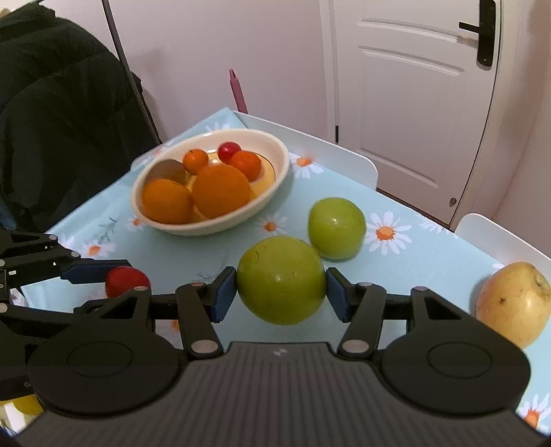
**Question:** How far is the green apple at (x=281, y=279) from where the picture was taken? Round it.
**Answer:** 12 centimeters

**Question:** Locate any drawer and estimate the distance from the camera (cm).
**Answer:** not in view

